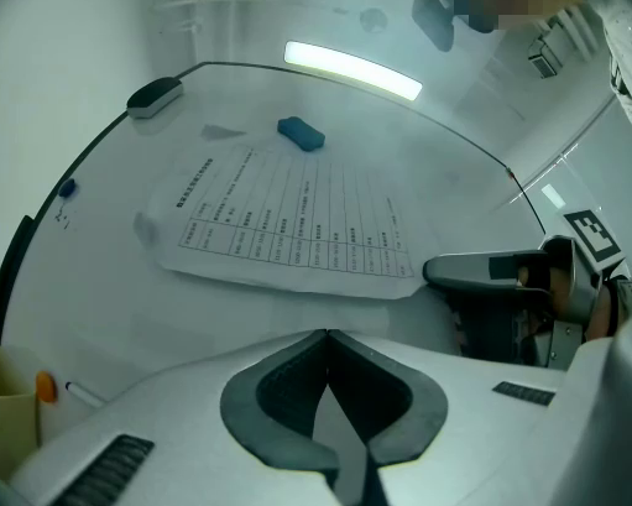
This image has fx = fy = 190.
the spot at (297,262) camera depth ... 6.4 inches
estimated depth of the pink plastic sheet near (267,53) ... Not visible
